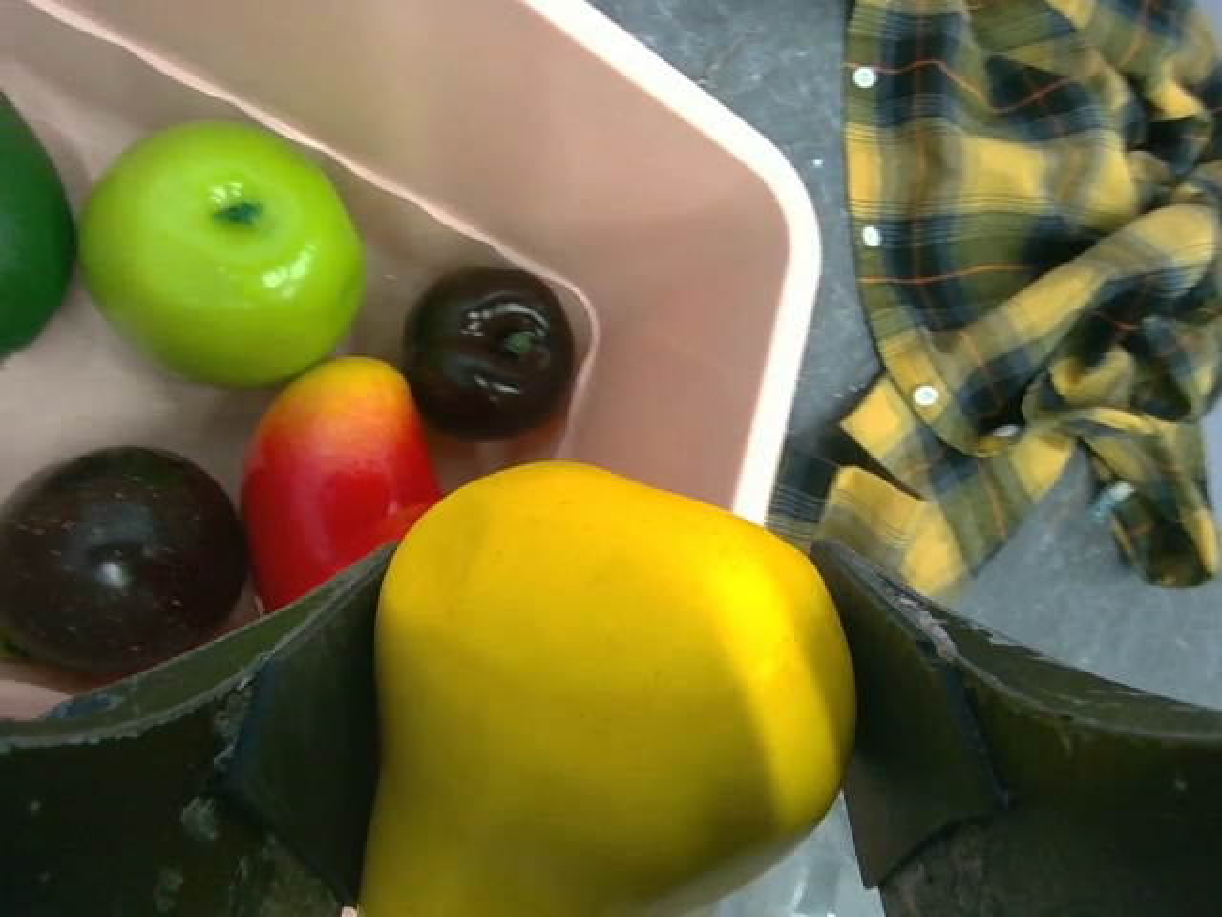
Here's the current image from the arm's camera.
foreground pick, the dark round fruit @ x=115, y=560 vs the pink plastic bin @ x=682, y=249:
The dark round fruit
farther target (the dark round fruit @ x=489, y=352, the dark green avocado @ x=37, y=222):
The dark round fruit
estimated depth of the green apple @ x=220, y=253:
8 inches
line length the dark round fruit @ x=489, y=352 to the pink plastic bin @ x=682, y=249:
3 inches
